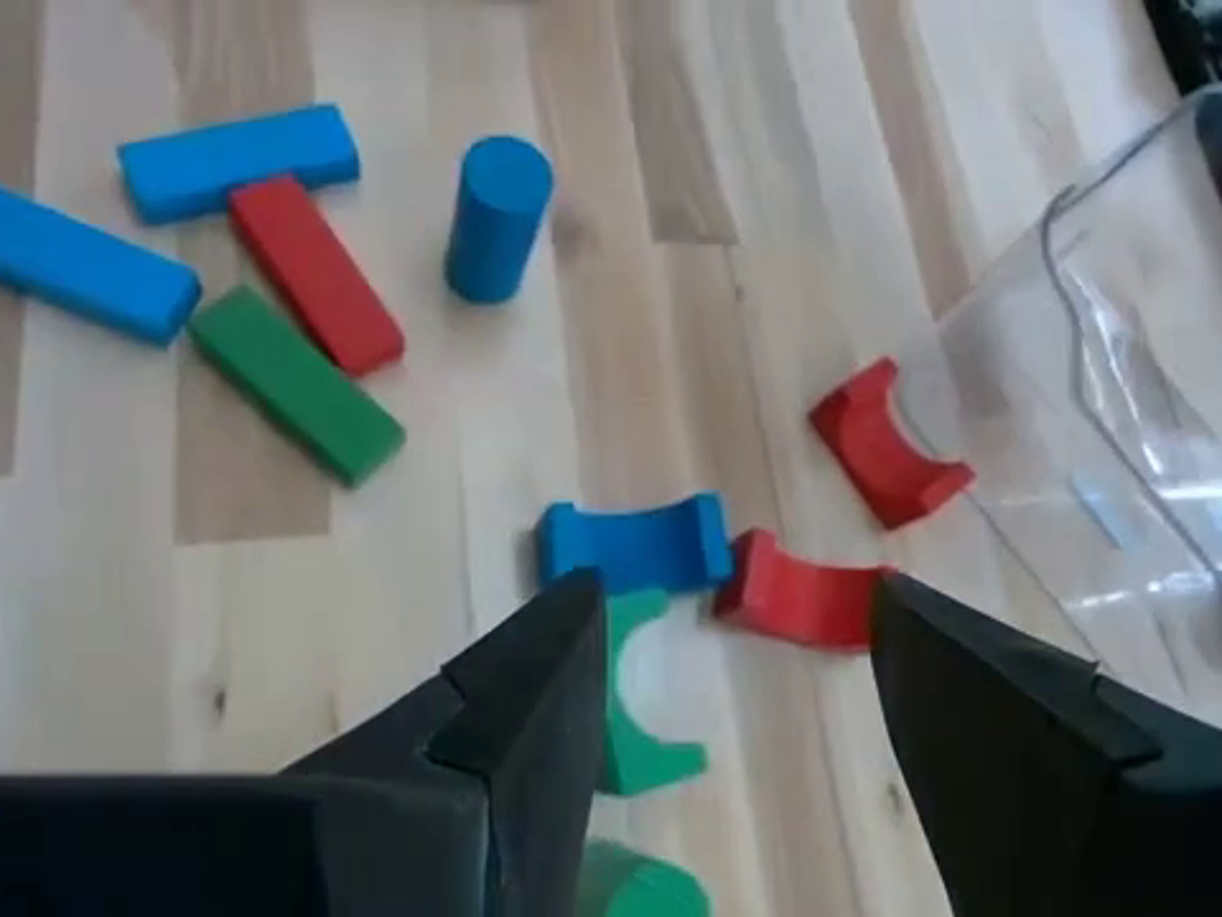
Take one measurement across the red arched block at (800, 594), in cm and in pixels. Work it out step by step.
Actual size ≈ 3.0 cm
Endpoints: (785, 641), (811, 564)
Size in the image = √((811 - 785)² + (641 - 564)²) = 81 px
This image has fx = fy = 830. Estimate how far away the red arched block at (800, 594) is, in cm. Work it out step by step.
Distance = focal length × actual size / size in the image = 830 × 3.0 / 81 = 30.7 cm
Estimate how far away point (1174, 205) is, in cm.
46.5
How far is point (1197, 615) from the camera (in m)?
0.38
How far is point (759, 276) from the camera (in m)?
0.36
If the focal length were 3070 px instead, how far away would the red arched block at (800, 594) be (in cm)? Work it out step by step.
Distance = focal length × actual size / size in the image = 3070 × 3.0 / 81 = 113.7 cm
